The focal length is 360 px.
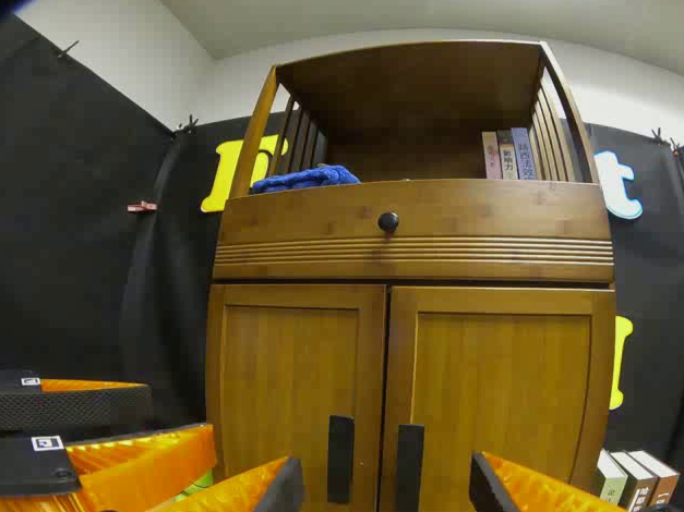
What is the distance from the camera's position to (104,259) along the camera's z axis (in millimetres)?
917

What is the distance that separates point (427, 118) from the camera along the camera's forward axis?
862 millimetres

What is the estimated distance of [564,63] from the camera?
1.30 m

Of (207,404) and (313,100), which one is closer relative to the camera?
(207,404)

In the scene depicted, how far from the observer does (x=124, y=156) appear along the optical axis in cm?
102.0

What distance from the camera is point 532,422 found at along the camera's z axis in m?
0.32

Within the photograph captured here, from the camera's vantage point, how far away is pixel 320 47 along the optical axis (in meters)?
1.97

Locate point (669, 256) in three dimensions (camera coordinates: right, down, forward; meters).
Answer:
(0.990, -0.046, 0.724)

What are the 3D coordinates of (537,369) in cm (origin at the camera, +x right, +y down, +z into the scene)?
(22.2, 14.3, 33.3)

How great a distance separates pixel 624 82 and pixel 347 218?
6.305 ft

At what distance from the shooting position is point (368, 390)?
399 mm

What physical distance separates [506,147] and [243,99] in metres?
1.73

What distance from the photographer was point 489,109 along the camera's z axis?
0.77 metres

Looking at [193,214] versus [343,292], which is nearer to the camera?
[343,292]

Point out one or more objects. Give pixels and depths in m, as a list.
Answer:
- round knob (388,221): 0.432 m
- blue cloth (306,178): 0.576 m

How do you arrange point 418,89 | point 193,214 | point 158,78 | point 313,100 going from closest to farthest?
point 418,89 → point 313,100 → point 193,214 → point 158,78

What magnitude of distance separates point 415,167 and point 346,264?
56.6 centimetres

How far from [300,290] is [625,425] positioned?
0.98 metres
